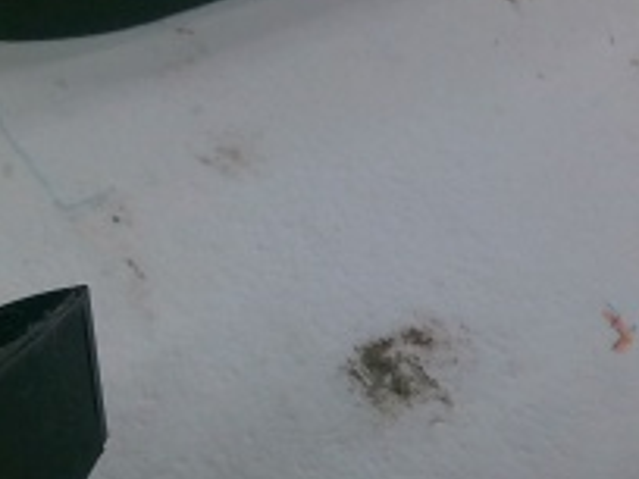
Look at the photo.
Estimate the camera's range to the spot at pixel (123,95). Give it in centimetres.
19.4
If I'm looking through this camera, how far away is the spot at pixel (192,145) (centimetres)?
18.5
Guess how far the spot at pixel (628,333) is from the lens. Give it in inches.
6.2
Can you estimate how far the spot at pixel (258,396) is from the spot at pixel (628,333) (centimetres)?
8.9
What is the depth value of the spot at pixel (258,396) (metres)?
0.141
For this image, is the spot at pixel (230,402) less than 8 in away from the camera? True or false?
true
